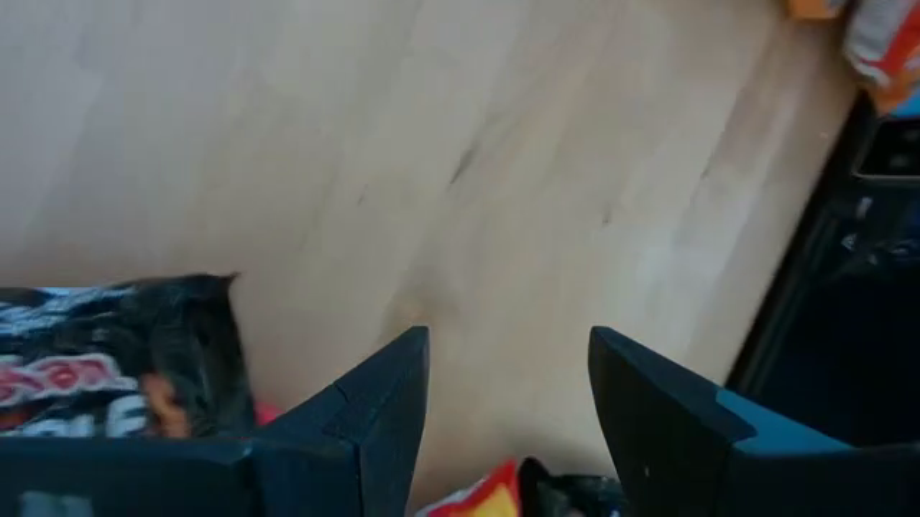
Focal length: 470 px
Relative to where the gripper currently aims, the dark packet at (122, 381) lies 11.0 centimeters to the left and 2.3 centimeters down.
